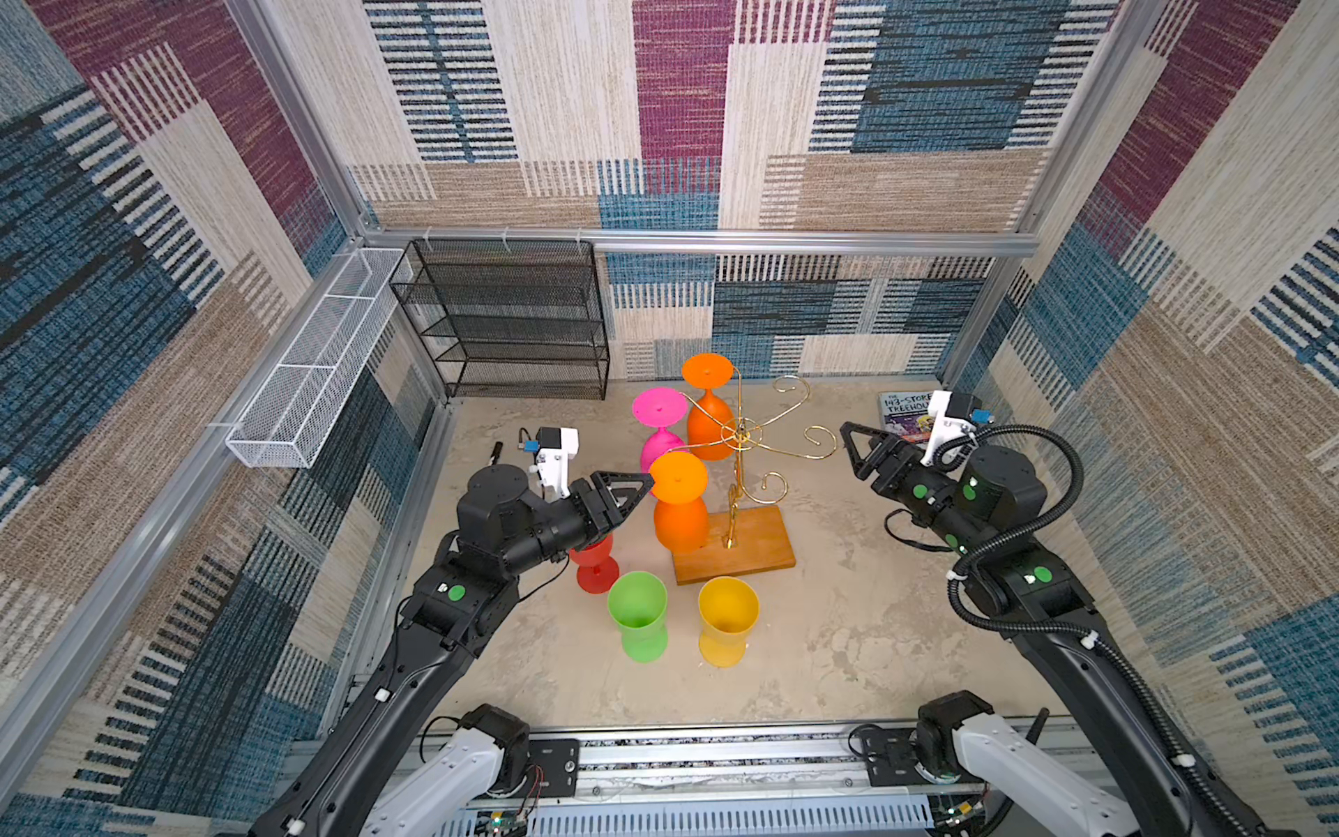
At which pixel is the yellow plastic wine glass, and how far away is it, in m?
(729, 606), 0.792 m
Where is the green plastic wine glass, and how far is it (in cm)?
(638, 600), 79.3 cm
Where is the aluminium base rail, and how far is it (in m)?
(785, 782), 0.741 m
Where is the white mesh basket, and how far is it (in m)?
(289, 416), 0.720 m
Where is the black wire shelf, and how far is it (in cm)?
(500, 319), 112.5 cm
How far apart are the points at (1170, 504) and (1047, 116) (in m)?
0.616
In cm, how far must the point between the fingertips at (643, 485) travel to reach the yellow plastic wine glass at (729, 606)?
25.9
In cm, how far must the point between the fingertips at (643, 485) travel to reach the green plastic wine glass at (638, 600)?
22.3
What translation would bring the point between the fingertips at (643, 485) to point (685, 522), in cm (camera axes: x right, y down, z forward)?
5.5, 5.8, 7.1
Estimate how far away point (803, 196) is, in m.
0.935
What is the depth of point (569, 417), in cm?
117.9
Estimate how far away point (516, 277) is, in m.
1.045
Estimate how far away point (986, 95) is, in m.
0.810
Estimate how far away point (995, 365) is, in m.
1.096
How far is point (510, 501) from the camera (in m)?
0.498
